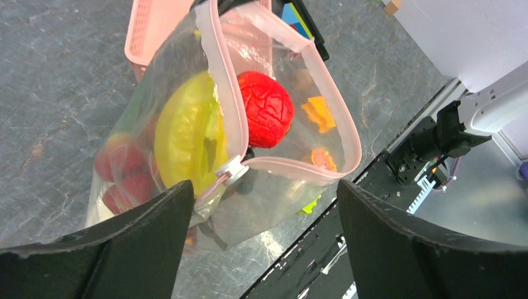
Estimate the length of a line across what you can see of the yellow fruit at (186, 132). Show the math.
Actual size ≈ 7.2 cm
Edges: (179, 87), (198, 196)
Size in the image = √((198 - 179)² + (196 - 87)²) = 111 px
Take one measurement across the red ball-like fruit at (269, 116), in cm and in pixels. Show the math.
Actual size ≈ 6.3 cm
Edges: (262, 72), (275, 145)
Size in the image = √((275 - 262)² + (145 - 72)²) = 74 px
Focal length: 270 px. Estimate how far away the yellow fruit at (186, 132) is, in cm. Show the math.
Depth = focal length × actual size / size in the image = 270 × 7.2 / 111 = 17.5 cm
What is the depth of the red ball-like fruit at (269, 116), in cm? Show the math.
Depth = focal length × actual size / size in the image = 270 × 6.3 / 74 = 23.0 cm
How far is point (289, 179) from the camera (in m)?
0.172
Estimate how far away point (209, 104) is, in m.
0.170
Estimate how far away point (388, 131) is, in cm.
58.9
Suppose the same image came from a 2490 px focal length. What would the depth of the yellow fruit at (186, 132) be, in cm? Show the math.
Depth = focal length × actual size / size in the image = 2490 × 7.2 / 111 = 161.5 cm
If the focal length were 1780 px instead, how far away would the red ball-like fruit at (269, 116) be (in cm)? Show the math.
Depth = focal length × actual size / size in the image = 1780 × 6.3 / 74 = 151.5 cm
